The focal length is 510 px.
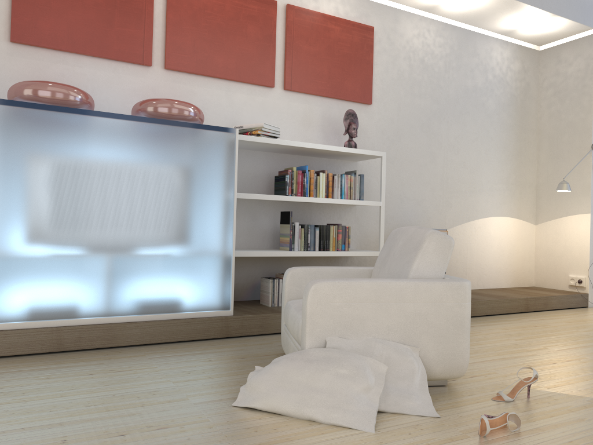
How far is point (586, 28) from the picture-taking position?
5.95 m

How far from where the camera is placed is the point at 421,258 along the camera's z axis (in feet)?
9.11

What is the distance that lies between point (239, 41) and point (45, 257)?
2483 mm

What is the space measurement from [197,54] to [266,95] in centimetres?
72

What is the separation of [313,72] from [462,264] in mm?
2794

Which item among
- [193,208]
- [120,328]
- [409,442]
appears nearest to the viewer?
[409,442]

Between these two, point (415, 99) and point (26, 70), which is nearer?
point (26, 70)

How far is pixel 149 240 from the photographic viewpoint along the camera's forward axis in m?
3.52

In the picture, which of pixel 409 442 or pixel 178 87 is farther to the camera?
pixel 178 87

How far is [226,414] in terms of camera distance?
227 centimetres

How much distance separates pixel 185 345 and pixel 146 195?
1.06 meters

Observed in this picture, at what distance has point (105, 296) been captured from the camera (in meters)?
3.39

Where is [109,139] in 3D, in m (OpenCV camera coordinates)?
(-1.23, -0.55, 3.40)

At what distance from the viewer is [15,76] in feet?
12.2

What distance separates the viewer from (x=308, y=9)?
487cm

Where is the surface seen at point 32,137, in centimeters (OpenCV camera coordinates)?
(-163, -52, 317)

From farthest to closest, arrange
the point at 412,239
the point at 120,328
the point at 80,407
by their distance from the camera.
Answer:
the point at 120,328, the point at 412,239, the point at 80,407

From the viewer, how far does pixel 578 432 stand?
2.18 metres

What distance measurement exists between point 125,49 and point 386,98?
2645 millimetres

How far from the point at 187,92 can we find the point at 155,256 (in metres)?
1.56

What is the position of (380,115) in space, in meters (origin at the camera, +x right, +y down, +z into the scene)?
(0.88, -1.11, 5.34)

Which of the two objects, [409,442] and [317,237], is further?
[317,237]

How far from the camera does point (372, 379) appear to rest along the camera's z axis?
7.64 feet
